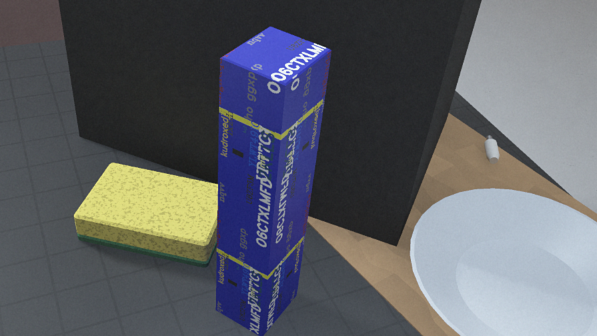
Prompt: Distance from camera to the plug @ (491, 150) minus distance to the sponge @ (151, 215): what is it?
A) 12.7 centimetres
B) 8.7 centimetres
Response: A

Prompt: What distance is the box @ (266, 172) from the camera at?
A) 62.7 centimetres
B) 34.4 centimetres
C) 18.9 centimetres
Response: B

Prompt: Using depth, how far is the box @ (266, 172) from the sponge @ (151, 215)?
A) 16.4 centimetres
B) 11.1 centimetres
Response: A

